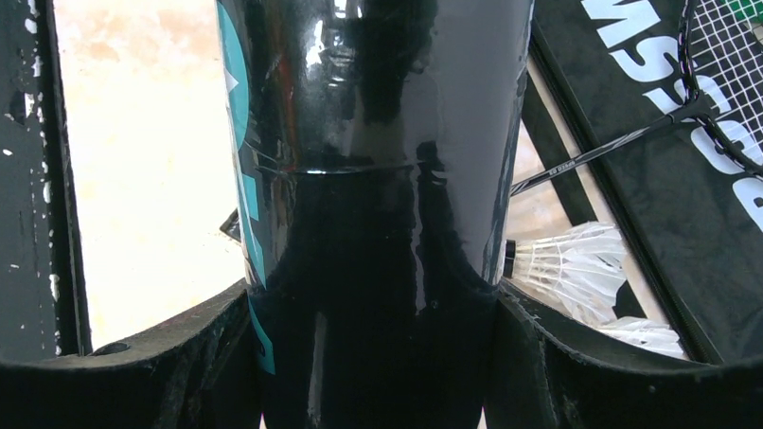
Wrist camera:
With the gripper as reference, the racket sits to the right.
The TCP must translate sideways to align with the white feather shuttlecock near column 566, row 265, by 0.11 meters right.
